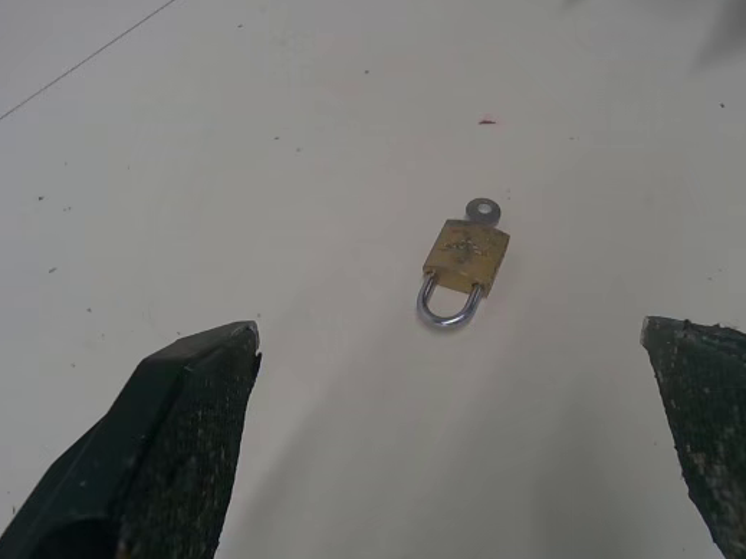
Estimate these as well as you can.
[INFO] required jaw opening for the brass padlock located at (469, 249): 23 millimeters
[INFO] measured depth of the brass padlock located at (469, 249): 187 millimeters
